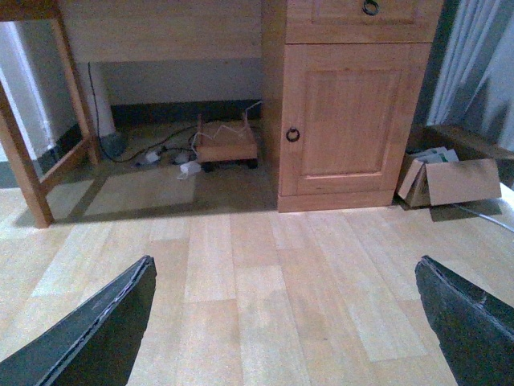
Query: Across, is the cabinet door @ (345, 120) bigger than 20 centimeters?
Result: yes
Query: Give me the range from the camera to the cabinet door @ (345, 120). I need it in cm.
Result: Close to 96.3 centimeters.
